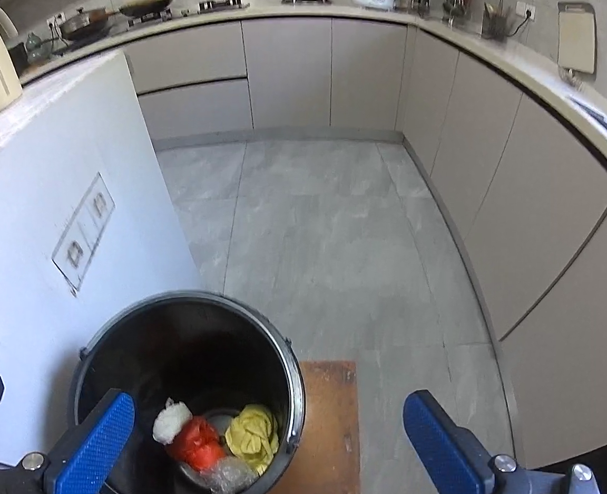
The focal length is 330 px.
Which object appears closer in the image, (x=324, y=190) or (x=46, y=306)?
(x=46, y=306)

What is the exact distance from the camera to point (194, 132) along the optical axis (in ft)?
5.758

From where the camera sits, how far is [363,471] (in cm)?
73.1

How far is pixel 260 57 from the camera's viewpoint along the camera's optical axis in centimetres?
144.1

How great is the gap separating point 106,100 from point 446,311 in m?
1.177

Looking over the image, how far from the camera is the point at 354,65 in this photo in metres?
1.491

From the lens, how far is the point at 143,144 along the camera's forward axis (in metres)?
0.611

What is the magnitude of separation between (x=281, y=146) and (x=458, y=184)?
39.24 inches

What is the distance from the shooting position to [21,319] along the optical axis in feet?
0.824

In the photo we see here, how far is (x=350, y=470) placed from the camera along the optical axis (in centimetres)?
39.8

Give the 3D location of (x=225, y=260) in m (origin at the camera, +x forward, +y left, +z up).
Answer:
(1.223, 0.301, -0.049)

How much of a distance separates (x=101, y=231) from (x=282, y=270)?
0.792 m

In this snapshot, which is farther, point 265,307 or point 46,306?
point 265,307

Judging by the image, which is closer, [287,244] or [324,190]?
[287,244]

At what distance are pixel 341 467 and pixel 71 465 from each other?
462mm

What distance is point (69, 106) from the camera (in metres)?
0.342

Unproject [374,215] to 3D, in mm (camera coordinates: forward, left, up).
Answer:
(1415, -317, 146)
